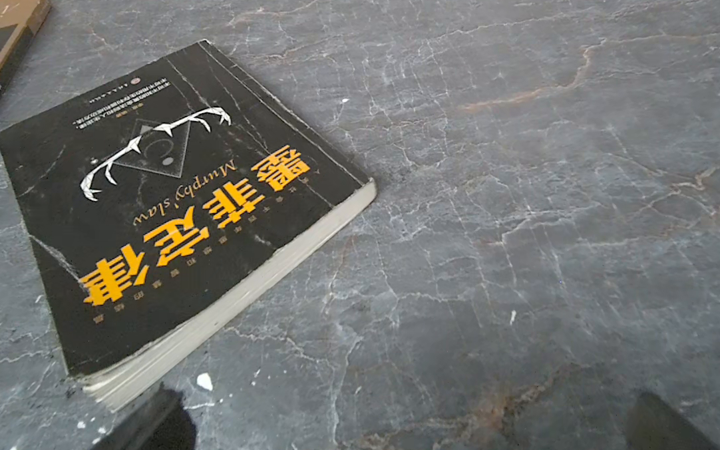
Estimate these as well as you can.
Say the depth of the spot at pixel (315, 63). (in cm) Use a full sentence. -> The spot at pixel (315, 63) lies at roughly 33.8 cm from the camera.
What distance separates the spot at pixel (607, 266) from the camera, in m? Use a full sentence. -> The distance between the lens and the spot at pixel (607, 266) is 0.201 m.
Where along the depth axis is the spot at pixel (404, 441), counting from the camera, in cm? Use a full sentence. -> The spot at pixel (404, 441) appears at a camera distance of 18.2 cm.
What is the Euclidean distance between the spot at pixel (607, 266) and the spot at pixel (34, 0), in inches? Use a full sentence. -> A straight line from the spot at pixel (607, 266) to the spot at pixel (34, 0) would be 21.6 in long.
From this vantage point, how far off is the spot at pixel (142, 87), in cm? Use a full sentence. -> Along the camera's viewing axis, the spot at pixel (142, 87) is 32.7 cm out.
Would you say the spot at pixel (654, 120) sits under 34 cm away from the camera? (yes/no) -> Yes.
